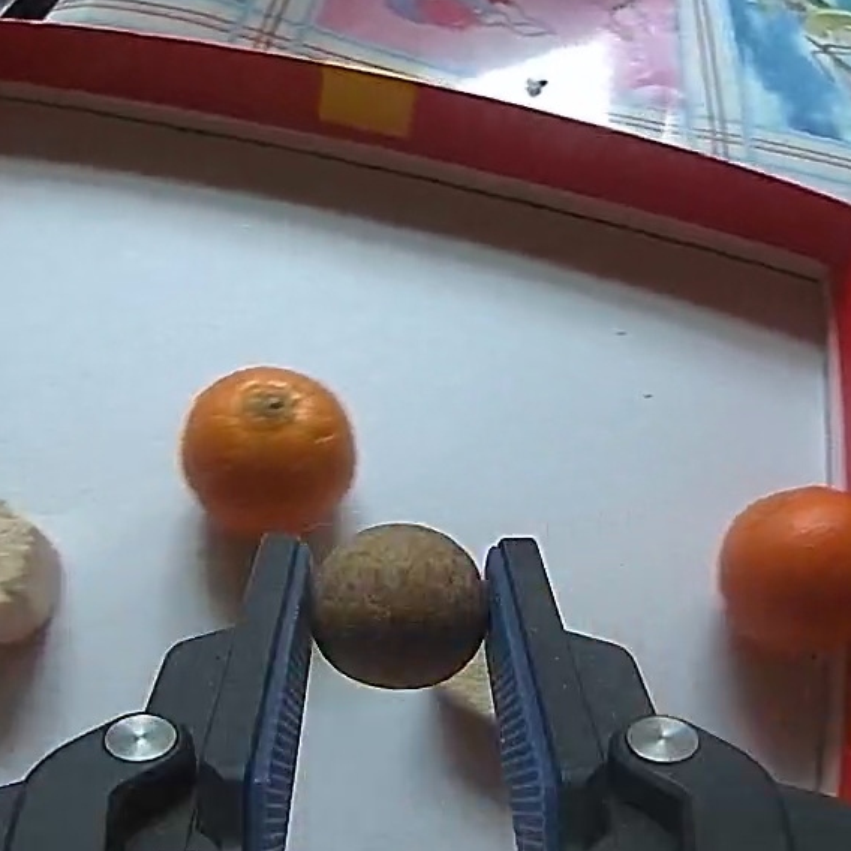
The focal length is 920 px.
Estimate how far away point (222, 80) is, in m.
0.24
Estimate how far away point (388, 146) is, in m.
0.24
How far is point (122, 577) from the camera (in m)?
0.17
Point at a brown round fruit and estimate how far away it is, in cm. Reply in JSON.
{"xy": [400, 598], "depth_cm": 10.9}
